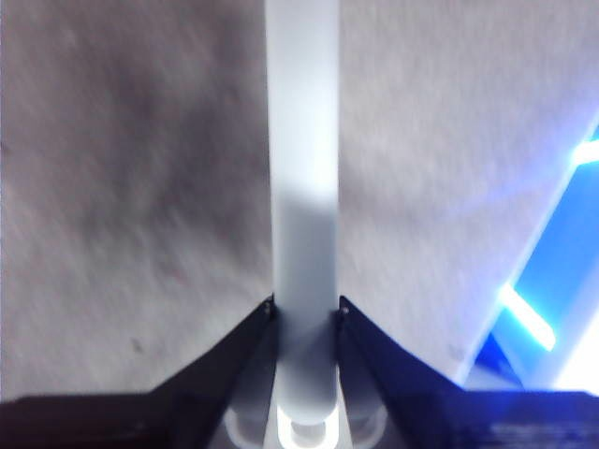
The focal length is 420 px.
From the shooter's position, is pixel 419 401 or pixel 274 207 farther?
pixel 274 207

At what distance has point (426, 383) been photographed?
0.267ft

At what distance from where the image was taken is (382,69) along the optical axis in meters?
0.193

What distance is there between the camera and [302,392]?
11.6 cm

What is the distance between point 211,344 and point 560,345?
172 millimetres

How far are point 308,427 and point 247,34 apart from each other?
0.167 meters

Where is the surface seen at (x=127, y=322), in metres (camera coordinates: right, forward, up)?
(-0.091, 0.218, -0.049)

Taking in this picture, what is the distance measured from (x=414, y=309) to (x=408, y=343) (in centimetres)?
1.7

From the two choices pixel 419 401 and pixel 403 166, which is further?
pixel 403 166

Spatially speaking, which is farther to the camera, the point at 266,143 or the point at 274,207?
the point at 266,143

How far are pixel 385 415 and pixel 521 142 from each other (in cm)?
15.5

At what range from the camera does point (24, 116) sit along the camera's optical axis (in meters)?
0.212

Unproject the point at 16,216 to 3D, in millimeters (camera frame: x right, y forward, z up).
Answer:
(-148, 217, 4)

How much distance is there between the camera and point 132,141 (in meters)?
0.207

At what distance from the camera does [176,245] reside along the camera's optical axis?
21.0 cm

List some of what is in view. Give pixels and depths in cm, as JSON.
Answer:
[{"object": "grey handle", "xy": [301, 187], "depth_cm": 10.8}]

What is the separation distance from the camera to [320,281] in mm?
112

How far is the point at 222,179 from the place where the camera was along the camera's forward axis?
8.07 inches
